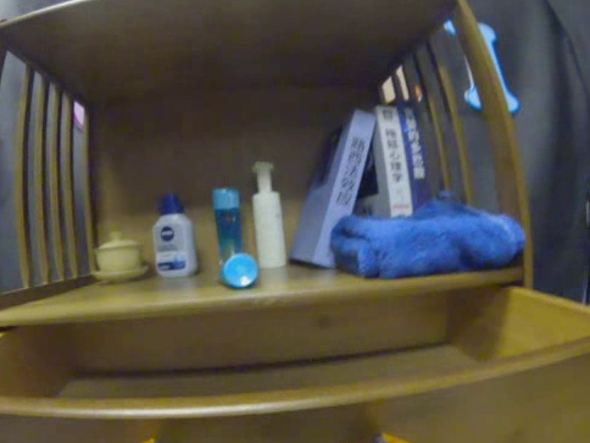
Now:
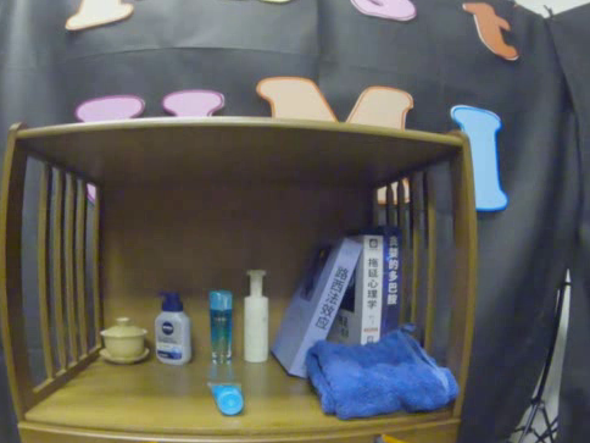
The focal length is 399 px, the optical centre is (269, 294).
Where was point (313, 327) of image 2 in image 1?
[334, 205]
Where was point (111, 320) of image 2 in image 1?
[105, 239]
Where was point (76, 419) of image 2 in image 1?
[55, 313]
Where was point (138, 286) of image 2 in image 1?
[134, 206]
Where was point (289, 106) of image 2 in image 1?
hidden
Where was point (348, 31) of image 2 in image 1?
out of view
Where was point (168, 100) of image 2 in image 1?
hidden
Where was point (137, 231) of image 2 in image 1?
[129, 146]
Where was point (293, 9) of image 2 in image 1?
out of view
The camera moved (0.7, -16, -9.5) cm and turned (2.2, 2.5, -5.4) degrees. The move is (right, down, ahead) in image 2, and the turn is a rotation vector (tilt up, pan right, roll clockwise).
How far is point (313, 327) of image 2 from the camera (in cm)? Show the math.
In image 1: (334, 205)
Lens distortion: too large to triangulate
Estimated depth ≈ 60.7 cm
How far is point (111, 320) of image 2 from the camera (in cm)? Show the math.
In image 1: (105, 239)
Lens distortion: too large to triangulate
Estimated depth ≈ 74.6 cm
